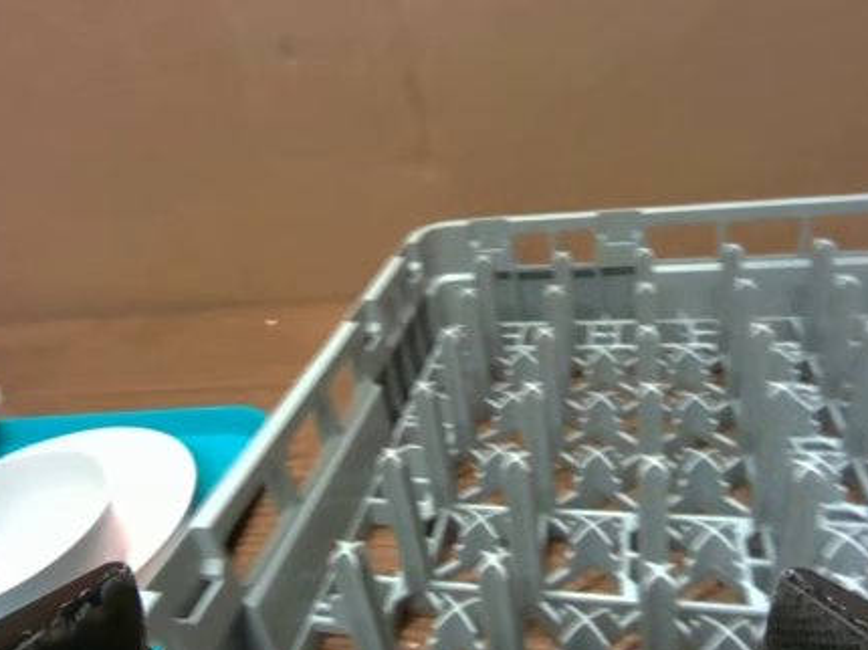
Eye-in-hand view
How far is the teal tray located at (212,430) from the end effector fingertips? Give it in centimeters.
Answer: Approximately 41.0 centimeters.
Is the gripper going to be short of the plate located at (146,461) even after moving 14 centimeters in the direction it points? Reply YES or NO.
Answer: YES.
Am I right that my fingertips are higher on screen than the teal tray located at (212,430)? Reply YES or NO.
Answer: NO.
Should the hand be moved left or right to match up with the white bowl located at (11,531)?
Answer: Left.
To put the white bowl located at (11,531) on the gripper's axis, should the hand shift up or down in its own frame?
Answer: Down.
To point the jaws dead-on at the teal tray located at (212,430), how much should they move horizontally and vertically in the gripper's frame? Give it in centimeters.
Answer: 17.3 centimeters to the left, then 16.8 centimeters down.
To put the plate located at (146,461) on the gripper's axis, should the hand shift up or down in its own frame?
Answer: Down.
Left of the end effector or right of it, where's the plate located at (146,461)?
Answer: Left.
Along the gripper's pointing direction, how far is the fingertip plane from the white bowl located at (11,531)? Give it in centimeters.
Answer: Approximately 23.2 centimeters.
